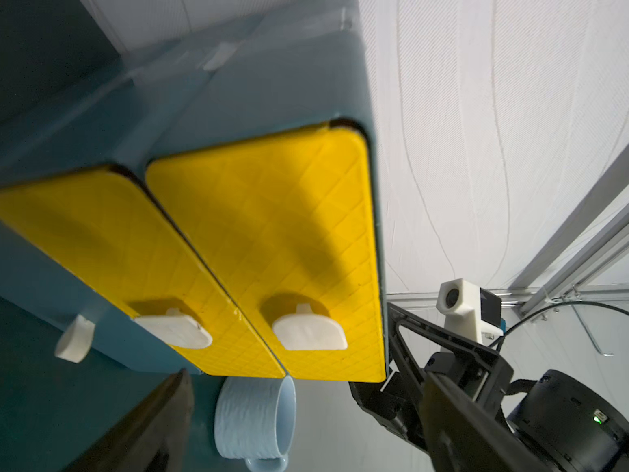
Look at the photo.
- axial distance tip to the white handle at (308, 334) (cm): 3.2
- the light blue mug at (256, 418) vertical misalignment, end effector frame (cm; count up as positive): -25.3
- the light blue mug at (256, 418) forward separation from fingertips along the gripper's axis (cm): 14.6
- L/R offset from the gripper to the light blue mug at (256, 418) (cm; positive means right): -6.5
